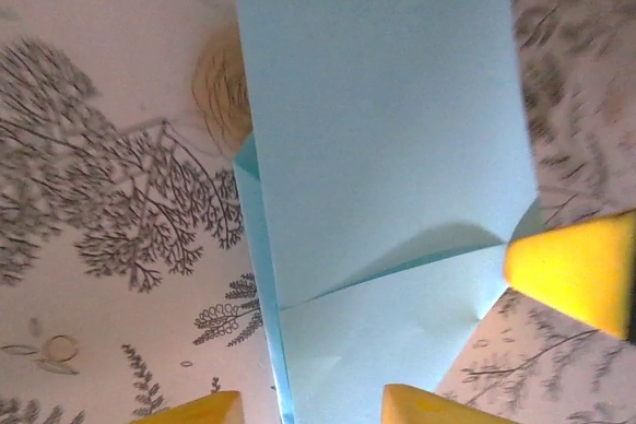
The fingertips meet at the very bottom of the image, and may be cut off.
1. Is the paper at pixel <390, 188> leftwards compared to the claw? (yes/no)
no
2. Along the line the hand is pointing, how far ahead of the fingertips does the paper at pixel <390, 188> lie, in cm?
6.8 centimetres forward.
